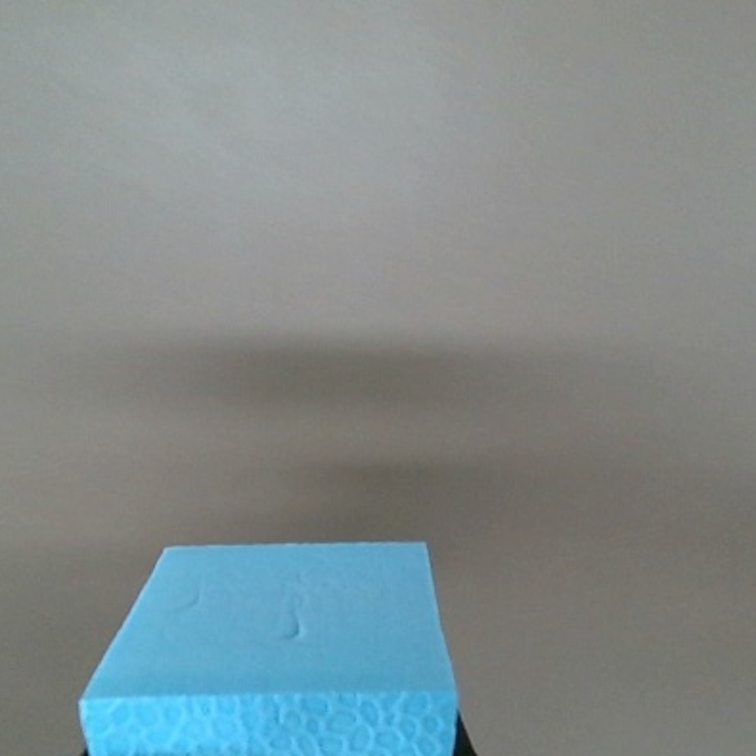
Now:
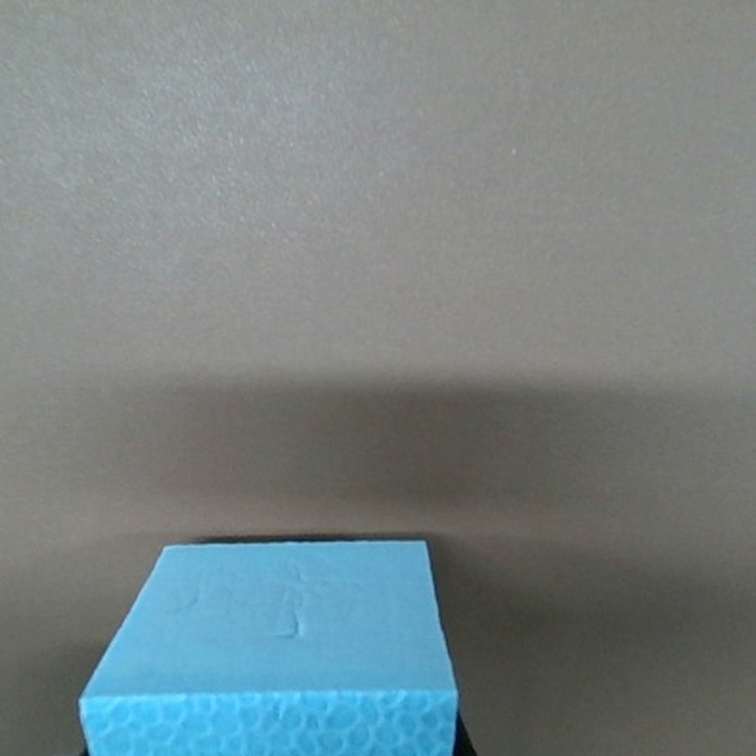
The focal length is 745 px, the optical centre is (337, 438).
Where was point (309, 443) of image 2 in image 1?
[710, 424]
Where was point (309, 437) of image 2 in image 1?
[711, 422]
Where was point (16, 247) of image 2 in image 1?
[591, 337]
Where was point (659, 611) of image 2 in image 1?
out of view
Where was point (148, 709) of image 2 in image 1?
moved
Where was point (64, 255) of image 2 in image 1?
[612, 340]
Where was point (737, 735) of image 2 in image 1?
out of view
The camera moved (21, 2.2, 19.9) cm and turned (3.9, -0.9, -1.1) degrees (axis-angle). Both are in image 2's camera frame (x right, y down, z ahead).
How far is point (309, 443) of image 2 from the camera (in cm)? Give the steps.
Match in image 1: (710, 424)
Lens distortion: small
Corrected for the turn = (710, 424) rotated by (-3.9, 0.9, 1.1) degrees = (725, 482)
Parallax in x = 725 - 309 = 416 px
Pixels from centre = 725 - 337 = 388 px
Depth = (focal length × move right - pixels from centre × move ahead) / parallax = (745 × 21 - 388 × 19.9) / 416 = (15645 - 7721.2) / 416 = 7923.8 / 416 = 19.0 cm
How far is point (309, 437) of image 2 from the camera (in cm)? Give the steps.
Match in image 1: (711, 422)
Lens distortion: small
Corrected for the turn = (711, 422) rotated by (-3.9, 0.9, 1.1) degrees = (726, 480)
Parallax in x = 726 - 309 = 417 px
Pixels from centre = 726 - 337 = 389 px
Depth = (focal length × move right - pixels from centre × move ahead) / parallax = (745 × 21 - 389 × 19.9) / 417 = (15645 - 7741.1) / 417 = 7903.9 / 417 = 19.0 cm
